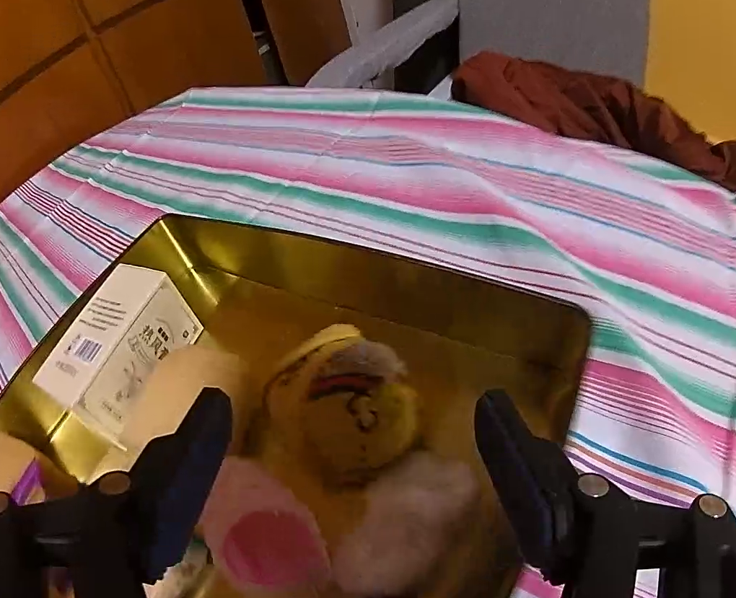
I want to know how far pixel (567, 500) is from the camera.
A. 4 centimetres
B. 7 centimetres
B. 7 centimetres
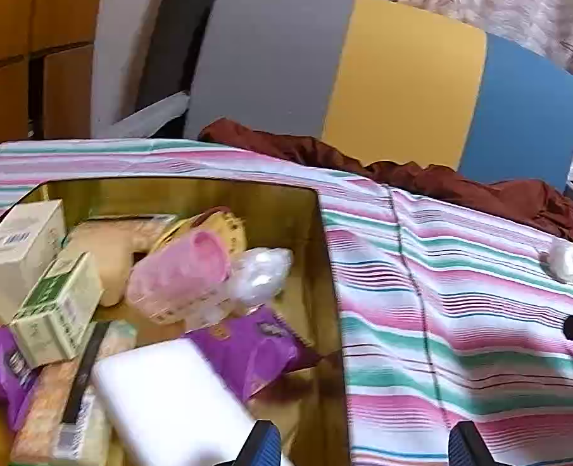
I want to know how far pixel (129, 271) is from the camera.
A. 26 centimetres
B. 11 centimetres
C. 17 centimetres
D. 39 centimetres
A. 26 centimetres
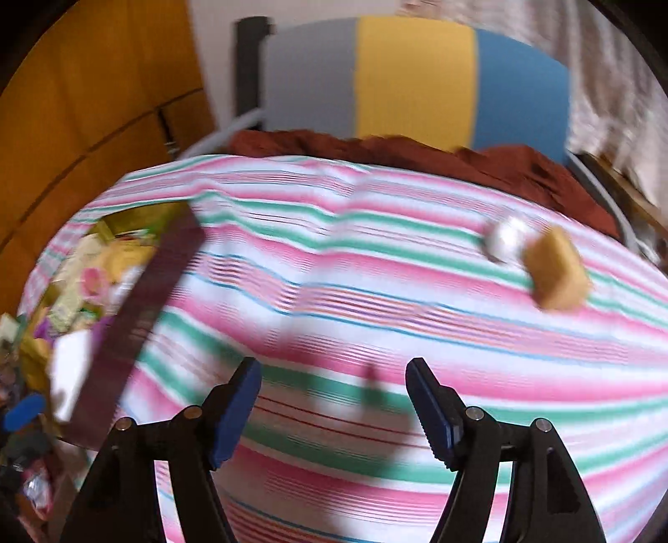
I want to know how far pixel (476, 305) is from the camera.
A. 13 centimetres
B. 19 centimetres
B. 19 centimetres
